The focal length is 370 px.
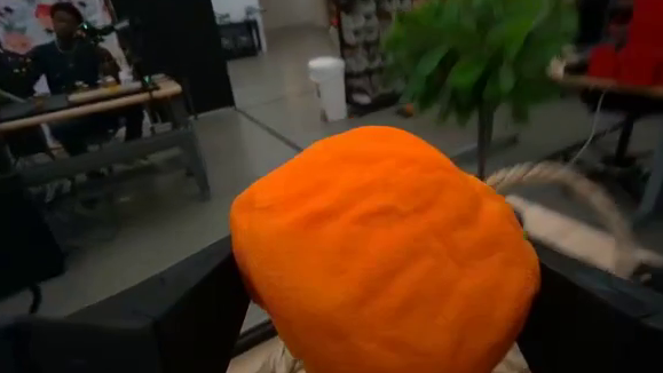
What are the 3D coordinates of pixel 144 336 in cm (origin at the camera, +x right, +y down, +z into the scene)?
(-2.8, 2.3, 5.6)

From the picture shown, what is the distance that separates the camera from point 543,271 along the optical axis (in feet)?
0.259

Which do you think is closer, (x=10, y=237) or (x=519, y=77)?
(x=519, y=77)

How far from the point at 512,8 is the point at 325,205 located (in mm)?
393

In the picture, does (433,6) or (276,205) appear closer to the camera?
(276,205)

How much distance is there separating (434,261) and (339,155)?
3.0 cm

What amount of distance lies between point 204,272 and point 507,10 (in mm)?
405

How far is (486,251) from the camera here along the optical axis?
71mm

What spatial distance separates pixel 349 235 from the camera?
0.225 feet

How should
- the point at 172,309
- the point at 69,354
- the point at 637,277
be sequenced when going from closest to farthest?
the point at 69,354 → the point at 172,309 → the point at 637,277

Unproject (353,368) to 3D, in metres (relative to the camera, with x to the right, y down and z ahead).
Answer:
(0.004, 0.033, 0.066)

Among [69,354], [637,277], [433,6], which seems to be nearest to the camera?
[69,354]

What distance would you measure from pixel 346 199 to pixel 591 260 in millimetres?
686

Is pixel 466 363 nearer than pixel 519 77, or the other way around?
pixel 466 363

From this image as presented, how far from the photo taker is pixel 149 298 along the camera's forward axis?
6.5 cm

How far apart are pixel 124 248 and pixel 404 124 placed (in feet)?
9.050

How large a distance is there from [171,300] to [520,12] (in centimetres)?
41.8

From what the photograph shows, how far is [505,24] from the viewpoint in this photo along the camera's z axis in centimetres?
35.9

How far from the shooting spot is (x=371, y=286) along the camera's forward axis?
6.6cm

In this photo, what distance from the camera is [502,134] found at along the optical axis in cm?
325.5

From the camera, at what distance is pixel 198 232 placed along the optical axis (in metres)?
2.318

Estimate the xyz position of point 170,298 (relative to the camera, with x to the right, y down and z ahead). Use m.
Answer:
(-0.028, 0.019, 0.065)

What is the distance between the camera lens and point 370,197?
7.2 cm
